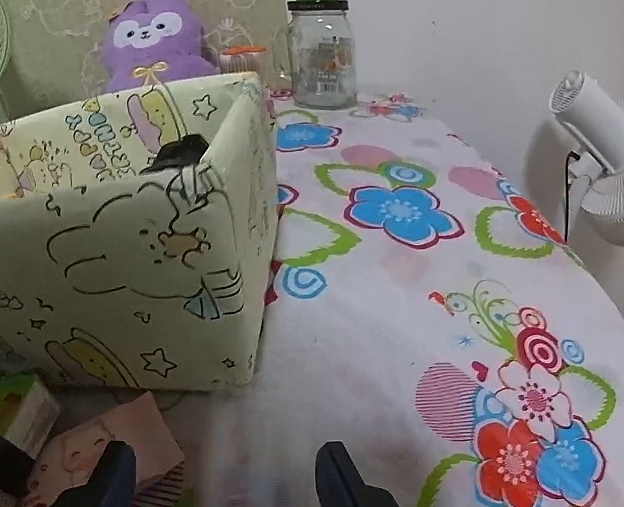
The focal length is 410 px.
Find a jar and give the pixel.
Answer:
[322,53]

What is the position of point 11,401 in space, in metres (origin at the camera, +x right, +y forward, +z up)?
(-0.112, 0.118, -0.052)

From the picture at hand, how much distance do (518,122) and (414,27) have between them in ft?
0.841

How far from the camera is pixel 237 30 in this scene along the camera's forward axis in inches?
21.97

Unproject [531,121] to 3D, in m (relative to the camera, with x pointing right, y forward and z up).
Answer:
(0.421, 0.681, 0.267)

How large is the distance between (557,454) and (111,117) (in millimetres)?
295

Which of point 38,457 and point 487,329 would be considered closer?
point 38,457

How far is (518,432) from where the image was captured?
14.6 centimetres

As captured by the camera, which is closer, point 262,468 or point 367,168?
point 262,468

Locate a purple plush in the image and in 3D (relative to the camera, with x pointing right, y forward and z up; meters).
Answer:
(155,40), at (-0.177, 0.454, 0.283)

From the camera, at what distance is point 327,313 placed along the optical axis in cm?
20.4

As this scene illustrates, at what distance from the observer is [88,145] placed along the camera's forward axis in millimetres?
236

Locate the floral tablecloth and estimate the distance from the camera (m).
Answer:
[462, 357], 0.180 m

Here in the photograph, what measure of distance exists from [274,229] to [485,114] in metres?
0.607

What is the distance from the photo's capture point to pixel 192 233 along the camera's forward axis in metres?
0.112

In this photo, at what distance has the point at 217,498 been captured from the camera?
124mm

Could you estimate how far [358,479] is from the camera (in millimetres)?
90

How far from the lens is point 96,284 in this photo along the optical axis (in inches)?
4.71

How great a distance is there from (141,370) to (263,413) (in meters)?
0.052

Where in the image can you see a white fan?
[622,153]

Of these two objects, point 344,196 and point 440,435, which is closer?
point 440,435
